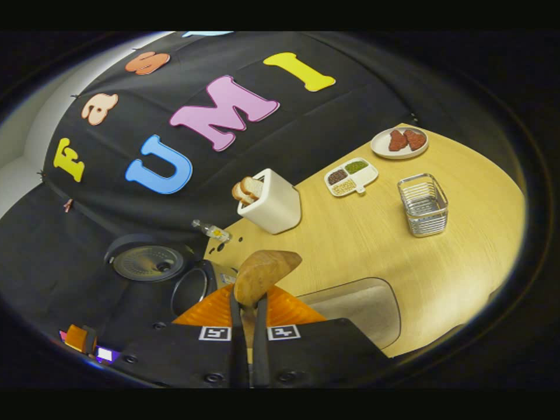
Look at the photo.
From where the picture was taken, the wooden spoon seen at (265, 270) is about 10.9 centimetres away.
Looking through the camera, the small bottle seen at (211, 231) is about 71.5 centimetres away.
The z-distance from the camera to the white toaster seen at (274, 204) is 49.1 centimetres.
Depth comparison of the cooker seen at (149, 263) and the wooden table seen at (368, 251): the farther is the cooker.
